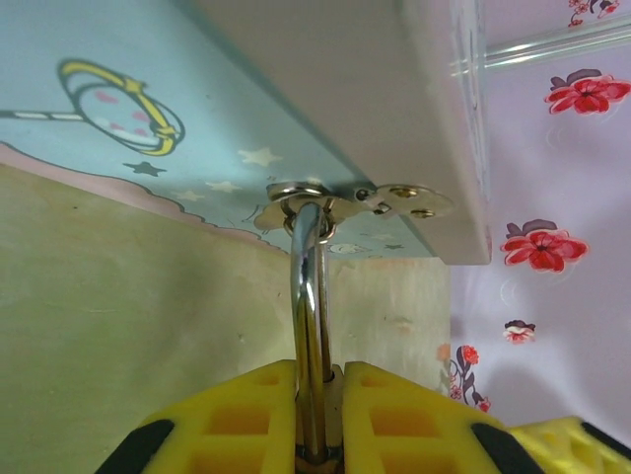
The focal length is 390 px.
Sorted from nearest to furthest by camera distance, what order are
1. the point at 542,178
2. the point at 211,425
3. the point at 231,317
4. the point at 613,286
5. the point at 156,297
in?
the point at 211,425
the point at 156,297
the point at 231,317
the point at 613,286
the point at 542,178

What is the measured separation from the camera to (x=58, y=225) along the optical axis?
3.01 inches

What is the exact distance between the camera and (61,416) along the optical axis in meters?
0.07

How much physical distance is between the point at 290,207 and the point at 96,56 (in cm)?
4.3

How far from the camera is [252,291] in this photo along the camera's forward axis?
0.13 m

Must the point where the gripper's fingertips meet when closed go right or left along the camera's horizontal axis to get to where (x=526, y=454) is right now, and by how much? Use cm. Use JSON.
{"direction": "right", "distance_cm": 3.0}

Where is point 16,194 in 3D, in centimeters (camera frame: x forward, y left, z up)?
(7.0, 5.5, 0.8)

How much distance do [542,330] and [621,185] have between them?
256 mm

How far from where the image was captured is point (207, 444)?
5.7cm

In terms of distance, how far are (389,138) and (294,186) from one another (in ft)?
0.08

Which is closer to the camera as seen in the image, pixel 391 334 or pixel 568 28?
pixel 391 334

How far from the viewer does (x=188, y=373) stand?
0.11 meters

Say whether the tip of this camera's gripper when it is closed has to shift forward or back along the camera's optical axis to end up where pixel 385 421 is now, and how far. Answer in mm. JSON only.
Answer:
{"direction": "back", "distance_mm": 28}

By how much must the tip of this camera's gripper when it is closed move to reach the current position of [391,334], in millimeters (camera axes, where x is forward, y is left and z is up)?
(194, -56, -43)

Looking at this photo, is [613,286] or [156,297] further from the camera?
[613,286]

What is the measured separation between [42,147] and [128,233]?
0.03 metres

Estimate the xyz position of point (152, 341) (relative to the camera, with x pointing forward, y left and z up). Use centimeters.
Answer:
(9.5, 4.0, -2.6)

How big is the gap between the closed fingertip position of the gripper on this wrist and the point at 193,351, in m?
0.04

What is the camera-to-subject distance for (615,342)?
545 mm

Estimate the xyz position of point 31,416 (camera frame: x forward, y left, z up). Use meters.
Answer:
(0.071, 0.052, -0.033)

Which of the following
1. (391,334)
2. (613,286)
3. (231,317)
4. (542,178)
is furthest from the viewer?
(542,178)

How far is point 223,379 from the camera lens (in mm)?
119

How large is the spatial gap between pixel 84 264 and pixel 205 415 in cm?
4.1

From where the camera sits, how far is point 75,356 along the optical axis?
78 mm

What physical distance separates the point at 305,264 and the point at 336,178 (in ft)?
0.06

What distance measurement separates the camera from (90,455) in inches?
3.15

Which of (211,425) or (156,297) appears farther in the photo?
(156,297)
